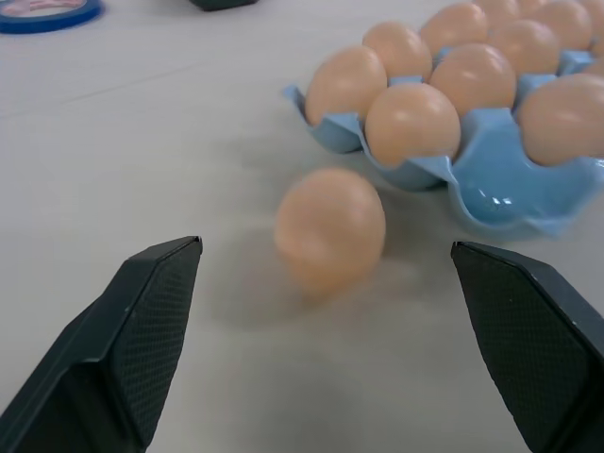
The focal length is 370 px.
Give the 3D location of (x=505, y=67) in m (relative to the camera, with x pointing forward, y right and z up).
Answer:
(0.173, 0.096, 0.076)

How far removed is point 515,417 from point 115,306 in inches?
3.09

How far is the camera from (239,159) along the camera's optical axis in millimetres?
207

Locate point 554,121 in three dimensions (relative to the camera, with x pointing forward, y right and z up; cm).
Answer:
(15.3, 10.6, 4.5)

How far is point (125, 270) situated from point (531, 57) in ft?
0.708

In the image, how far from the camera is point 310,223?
4.96 inches

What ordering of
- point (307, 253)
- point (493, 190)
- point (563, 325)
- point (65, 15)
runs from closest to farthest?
1. point (563, 325)
2. point (307, 253)
3. point (493, 190)
4. point (65, 15)

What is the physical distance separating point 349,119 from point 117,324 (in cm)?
13.7

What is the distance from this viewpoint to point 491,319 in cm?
8.2

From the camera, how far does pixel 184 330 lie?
88 mm

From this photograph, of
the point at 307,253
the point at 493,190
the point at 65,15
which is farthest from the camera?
the point at 65,15

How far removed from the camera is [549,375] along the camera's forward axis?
0.064 m

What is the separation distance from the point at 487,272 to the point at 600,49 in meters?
0.208

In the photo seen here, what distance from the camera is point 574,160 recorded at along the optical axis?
0.146 meters

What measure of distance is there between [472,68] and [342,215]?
0.347 feet

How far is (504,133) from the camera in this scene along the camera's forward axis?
0.523 feet

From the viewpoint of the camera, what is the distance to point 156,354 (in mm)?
71

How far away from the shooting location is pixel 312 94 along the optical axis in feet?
0.618

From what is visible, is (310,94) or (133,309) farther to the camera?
(310,94)

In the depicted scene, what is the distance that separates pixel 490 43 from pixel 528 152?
0.074 metres

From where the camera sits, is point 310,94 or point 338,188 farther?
point 310,94

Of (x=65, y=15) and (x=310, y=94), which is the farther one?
(x=65, y=15)

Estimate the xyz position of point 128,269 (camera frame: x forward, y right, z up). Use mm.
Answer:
(72, -34, -8)
